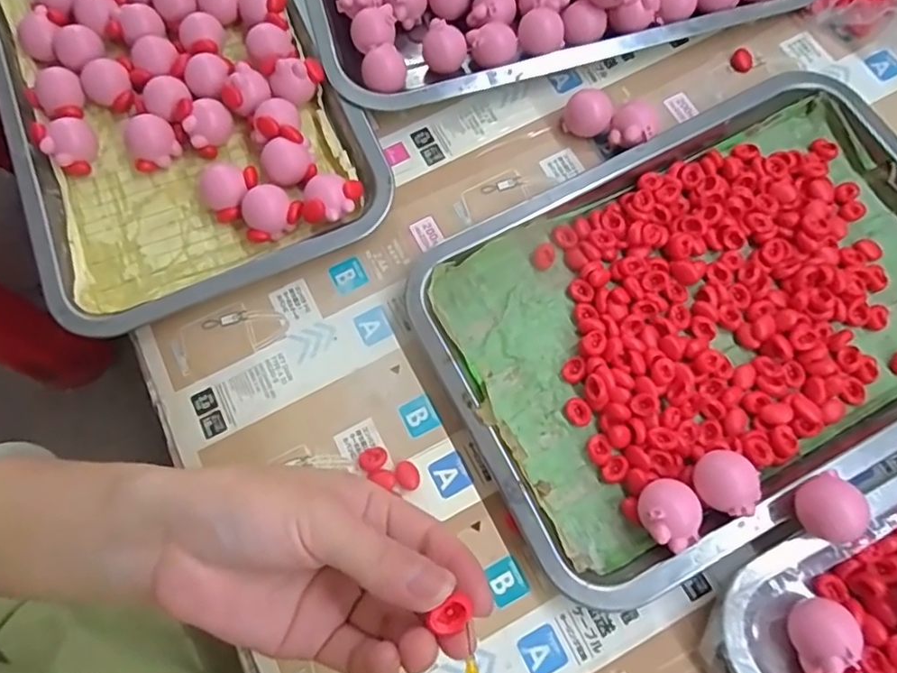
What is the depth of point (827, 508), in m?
0.28
